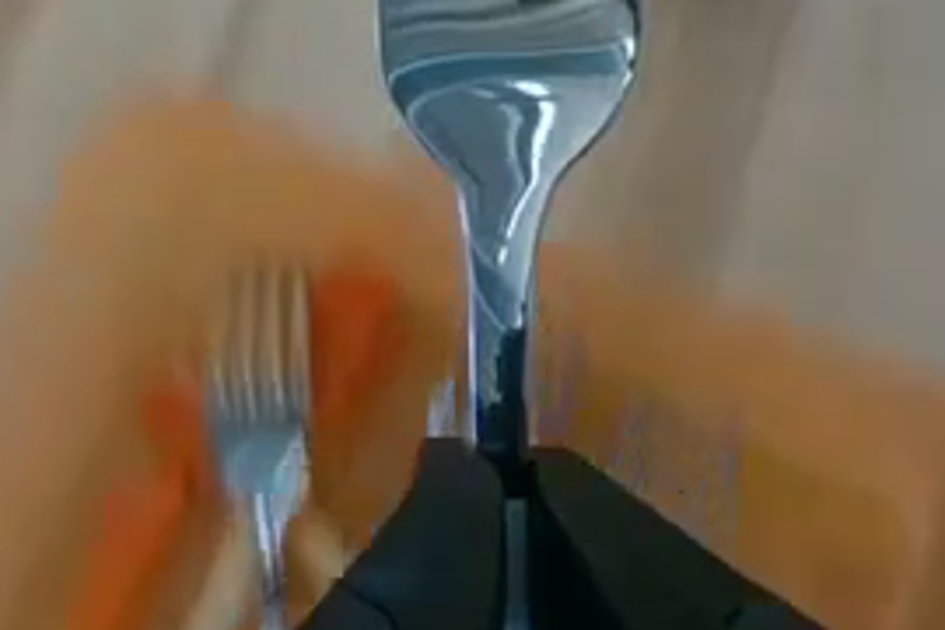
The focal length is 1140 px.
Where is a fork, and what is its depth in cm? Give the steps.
Position in the image: (264, 330)
Endpoints: (218, 460), (306, 460)
Size in the image = 306 - 218 = 88 px
Real size ~ 1.9 cm
Distance = focal length * real size / size in the image = 1140 * 1.9 / 88 = 24.6 cm
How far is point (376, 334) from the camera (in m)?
0.249
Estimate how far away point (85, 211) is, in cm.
25.9
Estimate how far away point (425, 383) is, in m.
0.248
